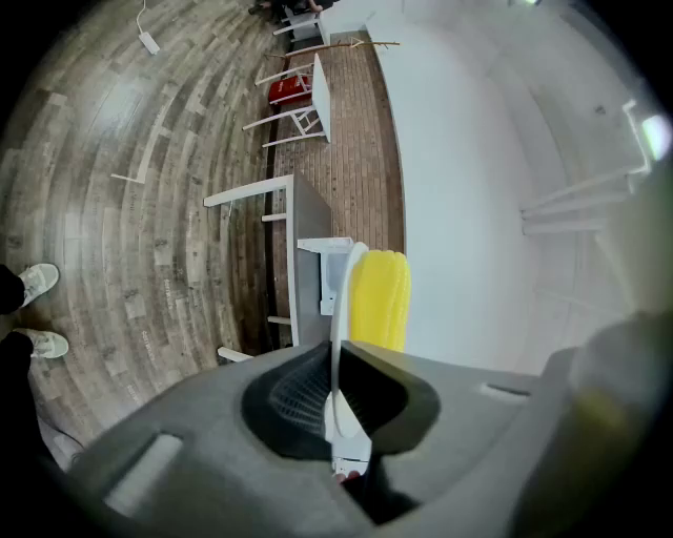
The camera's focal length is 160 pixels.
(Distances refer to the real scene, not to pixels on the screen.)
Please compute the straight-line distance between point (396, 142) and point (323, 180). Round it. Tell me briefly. Approximately 0.8 m.
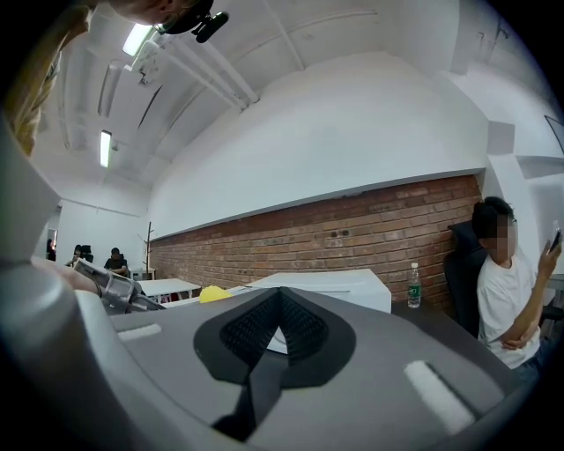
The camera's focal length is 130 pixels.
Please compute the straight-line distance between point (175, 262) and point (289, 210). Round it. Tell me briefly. Approximately 2.0 m.
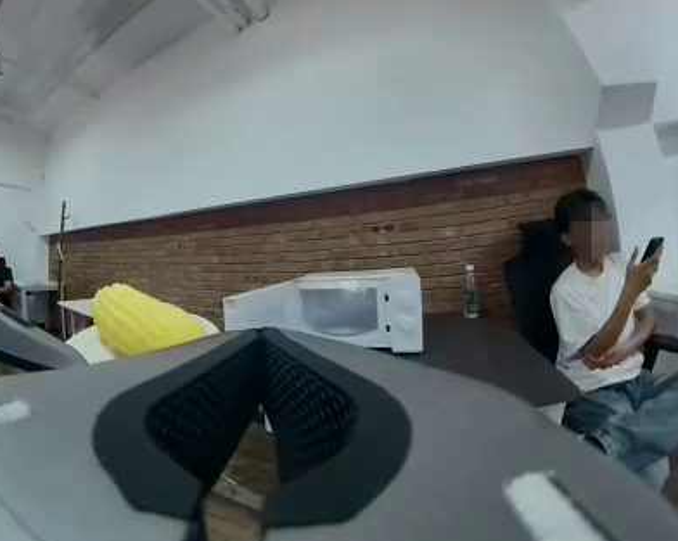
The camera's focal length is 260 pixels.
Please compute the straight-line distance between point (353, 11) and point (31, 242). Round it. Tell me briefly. Approximately 4.8 m.
